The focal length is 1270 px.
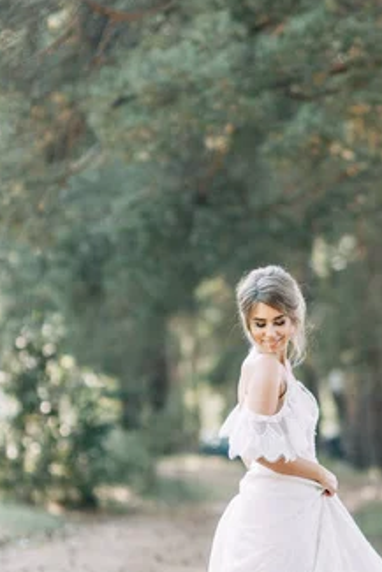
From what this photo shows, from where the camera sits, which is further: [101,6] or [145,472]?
[145,472]

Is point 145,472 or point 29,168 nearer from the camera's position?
point 29,168

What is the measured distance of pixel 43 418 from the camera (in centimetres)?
1954

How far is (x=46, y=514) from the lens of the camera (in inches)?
706

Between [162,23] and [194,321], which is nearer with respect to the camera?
[162,23]

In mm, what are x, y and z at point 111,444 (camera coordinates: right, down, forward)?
(-1274, 2542, 20387)

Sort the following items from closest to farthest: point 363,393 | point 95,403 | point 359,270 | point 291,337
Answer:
point 291,337, point 95,403, point 359,270, point 363,393

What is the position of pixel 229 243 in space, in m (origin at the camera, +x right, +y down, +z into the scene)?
(0.58, -0.62, 19.01)

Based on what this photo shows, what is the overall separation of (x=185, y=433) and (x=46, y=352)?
564 cm

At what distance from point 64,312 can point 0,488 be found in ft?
9.45

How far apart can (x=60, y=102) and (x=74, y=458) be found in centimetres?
811

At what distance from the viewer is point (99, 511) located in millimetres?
20083

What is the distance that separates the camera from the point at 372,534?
18687mm

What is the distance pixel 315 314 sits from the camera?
2557 cm

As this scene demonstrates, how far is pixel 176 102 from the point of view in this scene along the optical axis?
487 inches

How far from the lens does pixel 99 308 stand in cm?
2079

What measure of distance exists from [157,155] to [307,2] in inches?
89.4

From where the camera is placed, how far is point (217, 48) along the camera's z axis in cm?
1198

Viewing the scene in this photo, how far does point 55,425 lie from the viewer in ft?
64.1

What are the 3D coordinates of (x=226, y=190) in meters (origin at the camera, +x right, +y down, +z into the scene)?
(0.52, -1.38, 18.74)

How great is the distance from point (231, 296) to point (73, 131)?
1056 centimetres

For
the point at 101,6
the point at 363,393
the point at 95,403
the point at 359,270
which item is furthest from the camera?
the point at 363,393

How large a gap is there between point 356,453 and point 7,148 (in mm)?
26605
